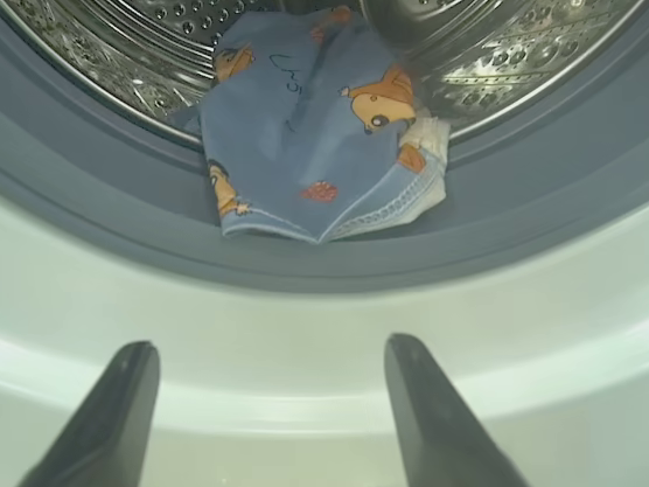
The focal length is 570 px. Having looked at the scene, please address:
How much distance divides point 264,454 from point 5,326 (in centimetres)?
12.6

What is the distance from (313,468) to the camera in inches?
10.81

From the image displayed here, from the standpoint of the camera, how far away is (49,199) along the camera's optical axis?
0.180 meters

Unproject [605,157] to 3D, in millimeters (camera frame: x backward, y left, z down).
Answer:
(-195, -93, -29)

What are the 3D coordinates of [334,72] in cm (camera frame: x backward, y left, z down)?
(-28.9, -0.5, -8.6)

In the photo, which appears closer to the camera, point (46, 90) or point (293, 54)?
point (46, 90)

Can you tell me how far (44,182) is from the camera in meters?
0.176

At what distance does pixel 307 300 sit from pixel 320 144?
0.072 m

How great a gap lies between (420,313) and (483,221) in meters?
0.049

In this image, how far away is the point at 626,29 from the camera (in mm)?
226

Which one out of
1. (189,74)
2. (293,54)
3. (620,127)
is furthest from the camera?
(189,74)

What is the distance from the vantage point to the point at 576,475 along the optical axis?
11.94 inches

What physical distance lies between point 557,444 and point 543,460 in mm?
16

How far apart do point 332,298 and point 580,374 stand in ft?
0.374

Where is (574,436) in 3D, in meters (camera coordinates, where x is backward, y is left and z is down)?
(-0.274, -0.117, 0.091)

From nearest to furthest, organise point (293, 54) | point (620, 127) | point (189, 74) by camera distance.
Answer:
point (620, 127), point (293, 54), point (189, 74)

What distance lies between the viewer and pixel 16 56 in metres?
0.197

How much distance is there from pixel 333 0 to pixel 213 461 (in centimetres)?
36.3

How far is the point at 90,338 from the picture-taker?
0.220 m

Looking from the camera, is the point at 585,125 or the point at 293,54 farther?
the point at 293,54

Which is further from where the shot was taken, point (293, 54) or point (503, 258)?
point (293, 54)

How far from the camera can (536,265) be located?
0.725 ft

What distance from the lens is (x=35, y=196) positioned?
17.9 cm
